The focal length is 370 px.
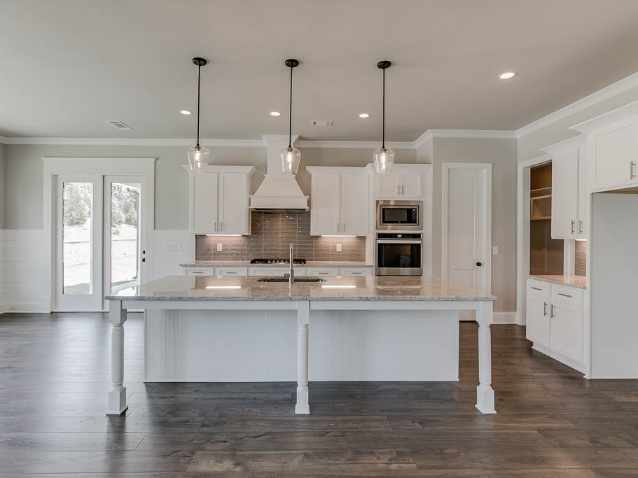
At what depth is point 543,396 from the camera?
287cm

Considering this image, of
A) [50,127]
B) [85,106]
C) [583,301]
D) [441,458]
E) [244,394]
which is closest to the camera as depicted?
[441,458]

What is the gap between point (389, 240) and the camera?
16.9ft

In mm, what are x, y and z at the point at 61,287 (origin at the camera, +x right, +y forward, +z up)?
(-3993, 5590, -749)

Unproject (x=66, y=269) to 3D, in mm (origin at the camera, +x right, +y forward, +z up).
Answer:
(-3915, 5589, -466)

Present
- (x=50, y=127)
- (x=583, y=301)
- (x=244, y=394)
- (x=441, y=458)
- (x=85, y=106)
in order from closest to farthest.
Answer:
(x=441, y=458)
(x=244, y=394)
(x=583, y=301)
(x=85, y=106)
(x=50, y=127)

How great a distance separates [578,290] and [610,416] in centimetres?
117

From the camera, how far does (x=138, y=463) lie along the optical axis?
1.92 metres

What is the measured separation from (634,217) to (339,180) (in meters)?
3.23

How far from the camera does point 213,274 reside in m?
4.95

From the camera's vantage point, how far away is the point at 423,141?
5394mm

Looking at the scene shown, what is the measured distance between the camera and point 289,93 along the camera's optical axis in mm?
3791

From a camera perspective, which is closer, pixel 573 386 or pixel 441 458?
pixel 441 458

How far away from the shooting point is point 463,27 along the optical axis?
2596 mm

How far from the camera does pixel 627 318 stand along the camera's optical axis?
3.29m

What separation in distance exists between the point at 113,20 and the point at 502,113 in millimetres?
4057

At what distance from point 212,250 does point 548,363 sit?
441 centimetres

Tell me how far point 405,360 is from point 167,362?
6.38 feet

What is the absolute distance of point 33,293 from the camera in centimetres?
553

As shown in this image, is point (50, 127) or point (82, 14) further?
point (50, 127)

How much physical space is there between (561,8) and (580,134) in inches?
89.7

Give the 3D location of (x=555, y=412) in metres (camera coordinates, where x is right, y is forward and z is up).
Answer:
(1.62, 2.60, -1.20)

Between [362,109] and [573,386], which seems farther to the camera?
[362,109]
